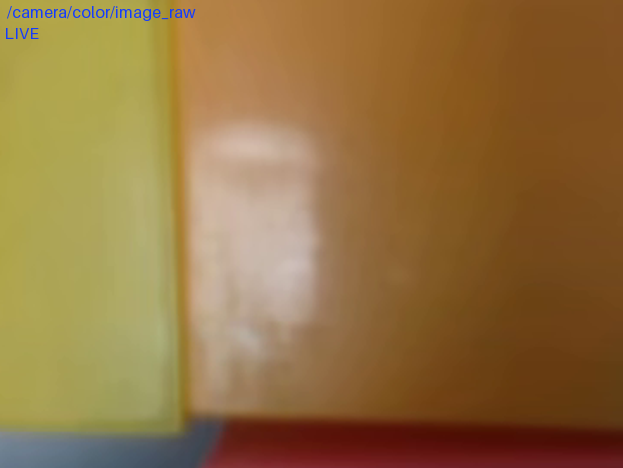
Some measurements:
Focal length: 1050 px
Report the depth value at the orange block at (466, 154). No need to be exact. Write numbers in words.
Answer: Eight centimetres.
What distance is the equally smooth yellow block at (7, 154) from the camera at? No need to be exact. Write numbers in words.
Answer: Eight centimetres.
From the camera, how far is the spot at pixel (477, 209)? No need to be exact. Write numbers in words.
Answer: Eight centimetres.
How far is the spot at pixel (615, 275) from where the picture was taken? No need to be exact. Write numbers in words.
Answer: Eight centimetres.
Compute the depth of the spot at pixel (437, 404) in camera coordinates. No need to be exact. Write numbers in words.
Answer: Eight centimetres.
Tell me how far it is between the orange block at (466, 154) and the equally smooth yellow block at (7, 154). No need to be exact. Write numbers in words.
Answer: Three centimetres.
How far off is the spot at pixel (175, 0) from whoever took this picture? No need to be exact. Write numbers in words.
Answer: Eight centimetres.
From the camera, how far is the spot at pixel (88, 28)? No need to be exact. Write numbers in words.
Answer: Eight centimetres.
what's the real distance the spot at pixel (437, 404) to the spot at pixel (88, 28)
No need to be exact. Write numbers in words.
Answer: Four centimetres.
